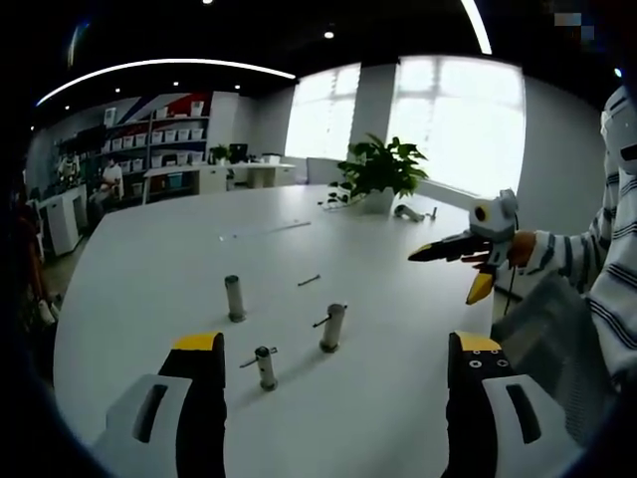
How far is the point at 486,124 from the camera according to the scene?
160.7 centimetres

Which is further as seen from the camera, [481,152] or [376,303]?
[481,152]

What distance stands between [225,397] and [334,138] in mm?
3584

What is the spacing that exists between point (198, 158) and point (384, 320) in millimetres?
5126

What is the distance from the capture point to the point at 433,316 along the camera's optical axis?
31.9cm

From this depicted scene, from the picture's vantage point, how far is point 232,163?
305.8 cm

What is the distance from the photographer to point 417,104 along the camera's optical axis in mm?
2088

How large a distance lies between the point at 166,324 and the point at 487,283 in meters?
0.429

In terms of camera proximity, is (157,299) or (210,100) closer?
(157,299)

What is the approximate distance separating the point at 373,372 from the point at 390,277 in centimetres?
23.9

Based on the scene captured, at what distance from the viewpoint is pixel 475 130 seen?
67.98 inches

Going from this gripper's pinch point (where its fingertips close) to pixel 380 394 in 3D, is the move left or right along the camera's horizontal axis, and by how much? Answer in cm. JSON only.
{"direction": "right", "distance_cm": 4.9}

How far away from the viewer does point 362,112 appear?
259.2 cm

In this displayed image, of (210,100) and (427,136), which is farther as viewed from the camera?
(210,100)

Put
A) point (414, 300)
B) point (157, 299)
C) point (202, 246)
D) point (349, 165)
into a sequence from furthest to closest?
point (349, 165) → point (202, 246) → point (414, 300) → point (157, 299)

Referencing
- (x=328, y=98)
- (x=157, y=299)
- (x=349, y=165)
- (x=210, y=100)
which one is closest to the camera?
(x=157, y=299)

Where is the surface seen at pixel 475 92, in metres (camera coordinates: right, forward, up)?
(1.659, 1.533, 1.769)

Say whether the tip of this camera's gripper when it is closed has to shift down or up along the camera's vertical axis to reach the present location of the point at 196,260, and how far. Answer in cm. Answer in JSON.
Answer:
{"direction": "up", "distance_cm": 2.5}

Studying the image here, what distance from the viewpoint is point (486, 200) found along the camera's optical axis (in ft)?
0.842

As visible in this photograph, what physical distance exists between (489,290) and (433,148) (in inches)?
98.36

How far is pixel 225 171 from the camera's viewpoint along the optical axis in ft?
8.136

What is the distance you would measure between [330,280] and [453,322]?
239 millimetres

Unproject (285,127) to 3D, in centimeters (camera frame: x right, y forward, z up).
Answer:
(-101.4, 393.3, 248.1)

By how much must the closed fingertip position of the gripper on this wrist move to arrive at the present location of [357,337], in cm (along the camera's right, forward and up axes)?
(3.1, 15.2, -6.8)

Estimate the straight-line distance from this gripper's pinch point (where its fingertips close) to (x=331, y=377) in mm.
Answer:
126

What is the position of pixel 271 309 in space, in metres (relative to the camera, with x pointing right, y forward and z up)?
(-0.091, 0.293, -0.096)

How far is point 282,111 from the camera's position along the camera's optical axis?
390.4cm
